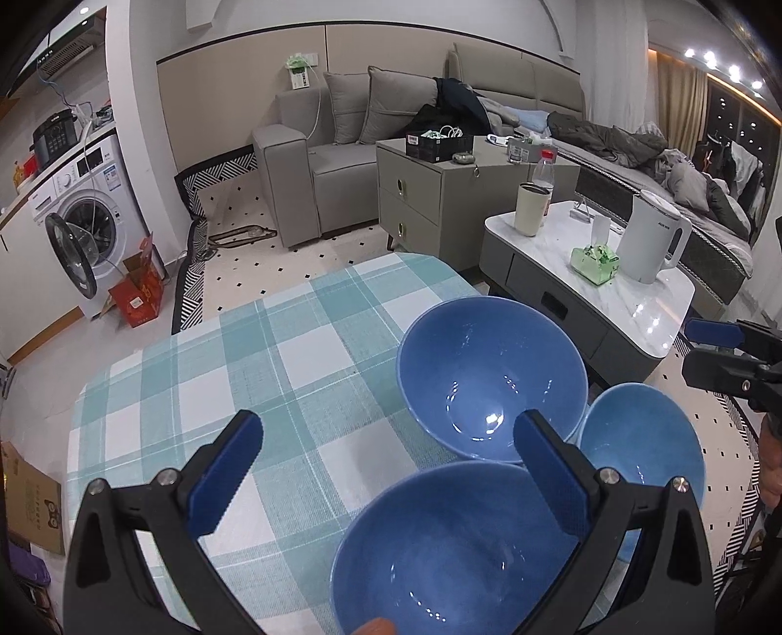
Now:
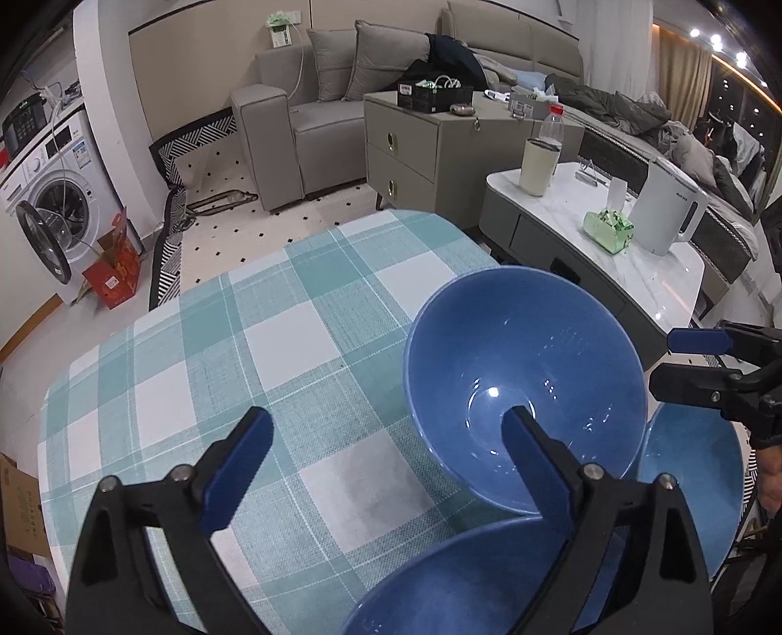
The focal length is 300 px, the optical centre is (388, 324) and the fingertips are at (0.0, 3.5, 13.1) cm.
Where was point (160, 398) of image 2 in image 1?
[203, 394]
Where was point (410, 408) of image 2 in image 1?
[406, 402]
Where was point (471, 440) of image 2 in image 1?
[450, 423]
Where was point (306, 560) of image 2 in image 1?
[318, 517]
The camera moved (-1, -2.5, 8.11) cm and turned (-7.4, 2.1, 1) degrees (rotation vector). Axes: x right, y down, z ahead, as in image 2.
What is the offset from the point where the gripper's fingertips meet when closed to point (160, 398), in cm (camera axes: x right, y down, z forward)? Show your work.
In image 1: (203, 394)
Lens distortion: too large to triangulate
Estimated depth ≈ 22.9 cm
Right of the camera ≈ -22.9 cm
Down from the camera ≈ 7.4 cm
From the fingertips = (right, down, depth) − fingertips = (-22.9, 7.4, 22.9) − (0.0, 3.5, 13.1) = (-22.9, 3.9, 9.8) cm
Is that point where the fingertips would close? no
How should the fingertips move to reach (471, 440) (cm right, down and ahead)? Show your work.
In image 1: (450, 423)
Lens distortion: small
Without the rotation = (450, 423) rotated by (7.4, -2.1, -1) degrees = (438, 380)
Shift in y = 380 − 440 = -60 px
Pixels from centre = 380 − 324 = 56 px
Depth = (focal length × move down − pixels from centre × move ahead) / shift = (300 × (-2.5) − 56 × 8.11) / (-60) = (-750 − 454.16) / (-60) = -1204.16 / (-60) = 20.1 cm
Right of the camera ≈ 6.0 cm
Down from the camera ≈ 8.4 cm
From the fingertips = (right, down, depth) − fingertips = (6.0, 8.4, 20.1) − (0.0, 3.5, 13.1) = (6.0, 4.9, 7.0) cm
Is that point where the fingertips would close? no
